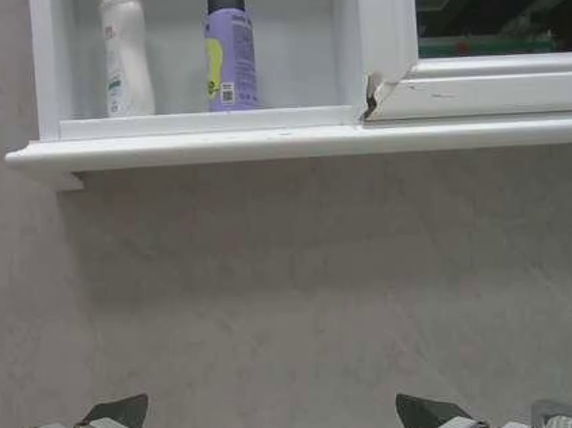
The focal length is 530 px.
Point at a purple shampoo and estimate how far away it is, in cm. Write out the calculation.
Location: (229, 46)
Endpoints: (205, 47), (254, 43)
Size in pixels = sqrt((254 - 205)^2 + (47 - 43)^2) = 49 px
Real size: about 4.3 cm
Distance = focal length * real size / size in pixels = 530 * 4.3 / 49 = 46.5 cm
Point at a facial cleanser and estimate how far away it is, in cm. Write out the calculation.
Location: (123, 41)
Endpoints: (104, 41), (144, 38)
Size in pixels = sqrt((144 - 104)^2 + (41 - 38)^2) = 40 px
Real size: about 3.6 cm
Distance = focal length * real size / size in pixels = 530 * 3.6 / 40 = 47.7 cm
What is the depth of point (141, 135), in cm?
44.6
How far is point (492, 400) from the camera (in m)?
0.574
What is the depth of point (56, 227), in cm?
55.0
